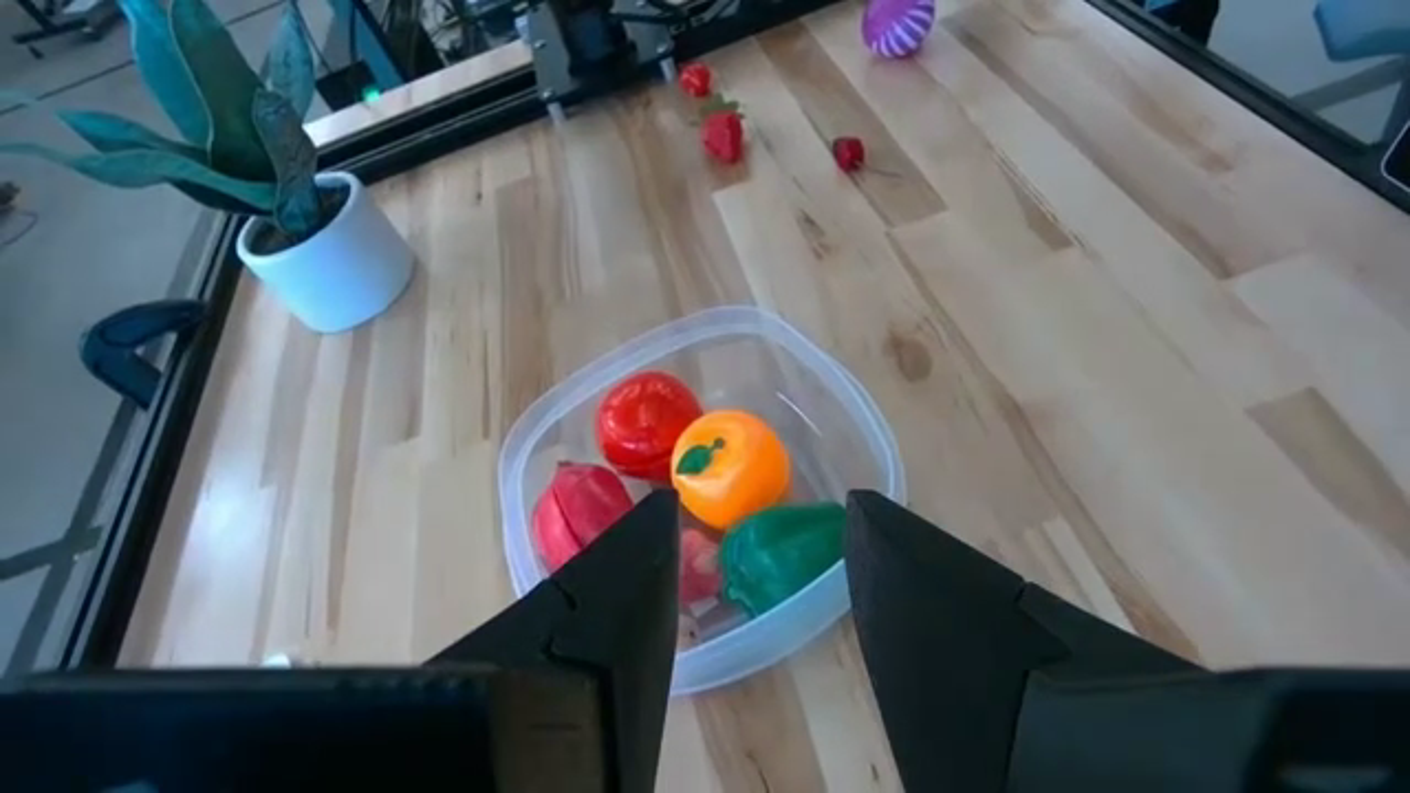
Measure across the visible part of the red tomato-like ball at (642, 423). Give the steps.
Real span ~ 5.2 cm
Opposite edges: (619, 473), (667, 374)
Span in the image = sqrt((667 - 619)**2 + (473 - 374)**2) = 110 px
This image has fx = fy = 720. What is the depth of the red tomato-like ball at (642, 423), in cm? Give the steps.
Distance = focal length * real span / span in the image = 720 * 5.2 / 110 = 34.0 cm
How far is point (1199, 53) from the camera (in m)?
0.457
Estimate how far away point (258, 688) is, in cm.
3.5
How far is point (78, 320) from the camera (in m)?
2.652
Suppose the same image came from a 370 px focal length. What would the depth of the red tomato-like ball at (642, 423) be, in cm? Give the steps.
Distance = focal length * real span / span in the image = 370 * 5.2 / 110 = 17.5 cm
